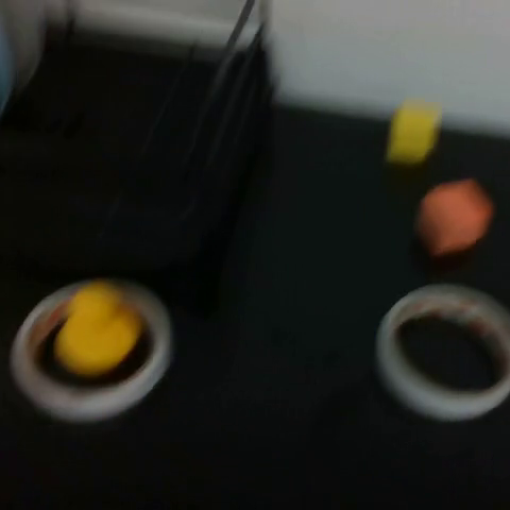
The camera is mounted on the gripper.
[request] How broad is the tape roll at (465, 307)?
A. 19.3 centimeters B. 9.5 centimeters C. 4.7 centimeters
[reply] B
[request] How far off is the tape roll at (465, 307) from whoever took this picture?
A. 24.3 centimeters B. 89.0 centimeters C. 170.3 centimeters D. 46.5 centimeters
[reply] D
